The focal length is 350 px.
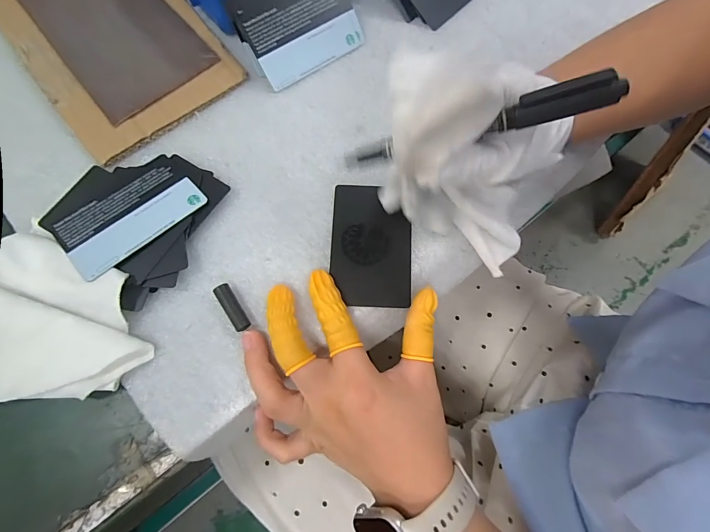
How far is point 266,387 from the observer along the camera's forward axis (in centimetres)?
19.6

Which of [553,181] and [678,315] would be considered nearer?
[678,315]

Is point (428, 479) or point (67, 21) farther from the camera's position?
point (67, 21)

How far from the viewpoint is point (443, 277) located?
9.58 inches

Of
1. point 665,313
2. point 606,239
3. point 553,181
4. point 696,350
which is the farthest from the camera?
point 606,239

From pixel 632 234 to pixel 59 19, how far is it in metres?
1.341

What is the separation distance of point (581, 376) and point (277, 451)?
25.8 centimetres

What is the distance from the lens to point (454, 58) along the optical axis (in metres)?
0.291

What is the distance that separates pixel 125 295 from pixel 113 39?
211 millimetres

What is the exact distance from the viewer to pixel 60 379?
0.196 meters

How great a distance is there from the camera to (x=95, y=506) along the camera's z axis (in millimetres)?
188

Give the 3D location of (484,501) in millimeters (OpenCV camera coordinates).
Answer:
(109, 199, 297)

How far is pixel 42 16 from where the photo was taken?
11.23 inches

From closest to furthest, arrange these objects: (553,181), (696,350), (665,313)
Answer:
(696,350) < (665,313) < (553,181)

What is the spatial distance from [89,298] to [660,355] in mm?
335

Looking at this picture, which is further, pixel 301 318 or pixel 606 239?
pixel 606 239

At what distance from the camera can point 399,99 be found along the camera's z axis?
0.159 metres

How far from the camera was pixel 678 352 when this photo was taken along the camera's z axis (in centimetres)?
19.4

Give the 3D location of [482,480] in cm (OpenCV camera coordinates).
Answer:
(11.3, 18.8, 31.0)

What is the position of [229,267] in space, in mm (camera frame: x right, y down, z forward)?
(-82, 1, 230)

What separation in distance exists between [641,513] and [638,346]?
3.63 inches

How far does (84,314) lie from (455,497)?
23.7cm

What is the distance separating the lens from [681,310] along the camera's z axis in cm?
20.4
